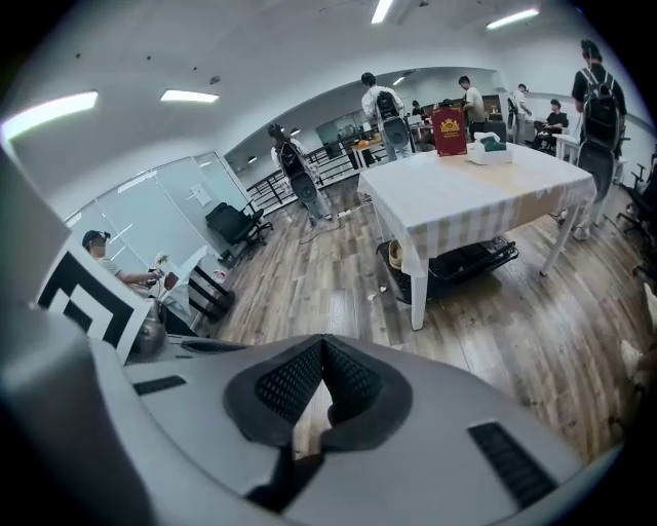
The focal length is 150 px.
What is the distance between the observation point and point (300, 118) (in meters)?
2.999

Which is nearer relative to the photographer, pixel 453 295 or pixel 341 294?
pixel 453 295

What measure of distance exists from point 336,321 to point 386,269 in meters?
0.528

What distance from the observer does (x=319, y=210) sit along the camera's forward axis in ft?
7.338

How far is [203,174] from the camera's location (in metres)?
2.400

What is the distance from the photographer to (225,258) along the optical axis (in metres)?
2.435

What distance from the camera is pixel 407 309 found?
0.848 m

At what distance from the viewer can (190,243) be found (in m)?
1.907

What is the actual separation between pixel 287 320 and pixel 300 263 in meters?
0.669

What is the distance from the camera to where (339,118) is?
3.040m

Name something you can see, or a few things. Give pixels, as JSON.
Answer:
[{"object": "tissue holder", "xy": [485, 155]}]

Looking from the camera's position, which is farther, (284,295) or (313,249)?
(313,249)

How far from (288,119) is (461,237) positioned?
4535mm

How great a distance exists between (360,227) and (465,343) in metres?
1.404

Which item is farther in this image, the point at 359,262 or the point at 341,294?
the point at 359,262

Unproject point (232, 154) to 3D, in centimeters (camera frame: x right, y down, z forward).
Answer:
(-265.8, -292.9, 336.7)

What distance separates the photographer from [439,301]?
78.8cm

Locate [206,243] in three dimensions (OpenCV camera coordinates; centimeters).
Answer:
(-205.8, -28.8, 221.1)
